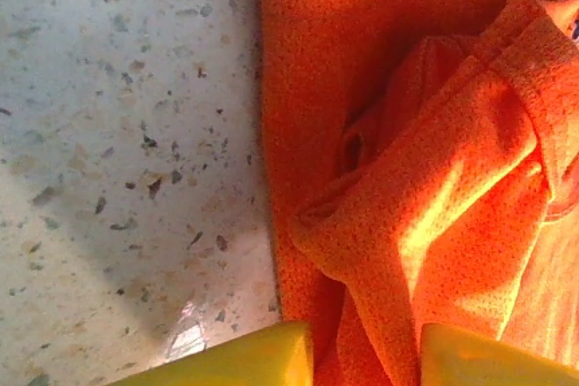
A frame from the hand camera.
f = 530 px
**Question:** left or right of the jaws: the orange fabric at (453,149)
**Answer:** right

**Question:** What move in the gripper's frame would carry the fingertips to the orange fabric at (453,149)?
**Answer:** right by 1.6 centimetres, then up by 3.0 centimetres, then forward by 2.0 centimetres

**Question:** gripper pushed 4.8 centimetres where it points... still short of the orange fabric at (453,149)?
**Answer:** no

